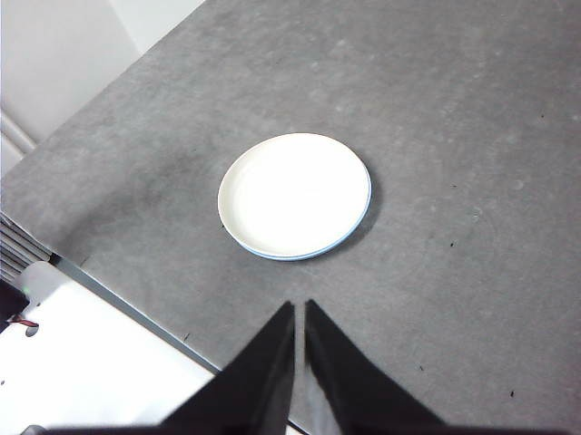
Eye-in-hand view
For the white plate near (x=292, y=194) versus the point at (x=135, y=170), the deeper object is the point at (x=135, y=170).
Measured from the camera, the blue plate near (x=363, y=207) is fifty centimetres away.
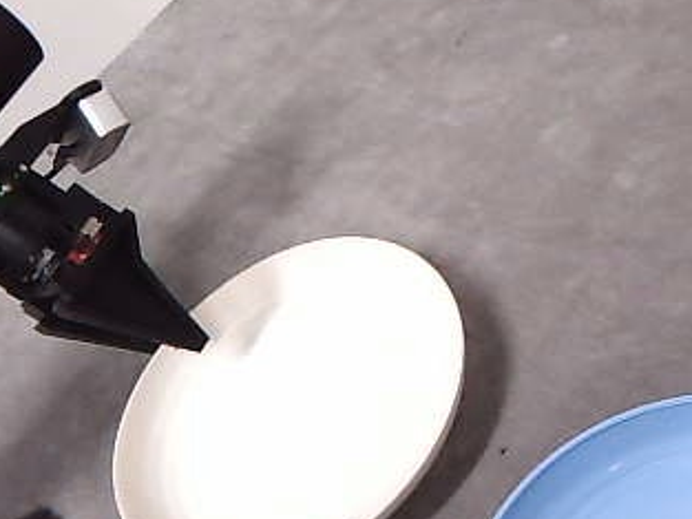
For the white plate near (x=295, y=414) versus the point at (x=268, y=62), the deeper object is the point at (x=268, y=62).
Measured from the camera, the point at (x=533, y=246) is fifty-two centimetres away.
